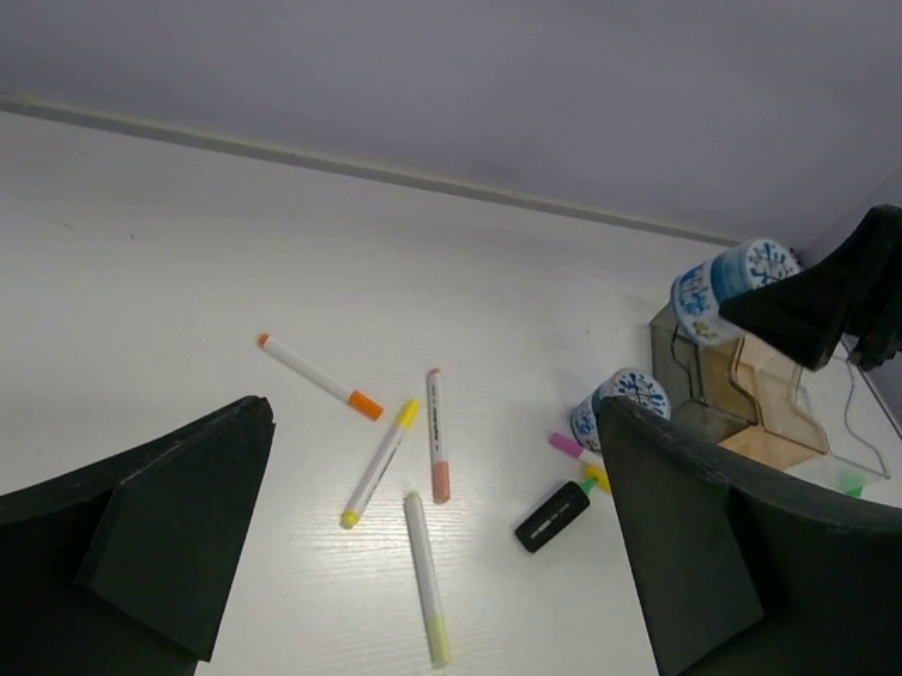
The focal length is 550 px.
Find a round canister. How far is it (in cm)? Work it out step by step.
Position in the image: (756, 264)
Edge pixels: (678, 322), (795, 260)
Size in the image = √((795 - 678)² + (322 - 260)²) = 132 px
Real size ≈ 8.9 cm
Depth = focal length × real size / size in the image = 550 × 8.9 / 132 = 37.1 cm
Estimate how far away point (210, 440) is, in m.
0.114
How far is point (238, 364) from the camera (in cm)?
45.2
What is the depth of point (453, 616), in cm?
40.2
